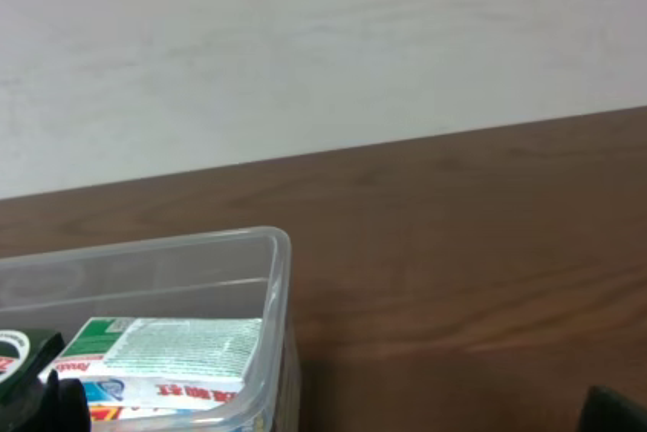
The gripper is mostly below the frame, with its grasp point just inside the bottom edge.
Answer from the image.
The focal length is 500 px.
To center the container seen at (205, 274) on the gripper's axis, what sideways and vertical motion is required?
Left: 78 millimetres and down: 73 millimetres.
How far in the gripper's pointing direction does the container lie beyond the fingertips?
About 195 millimetres.
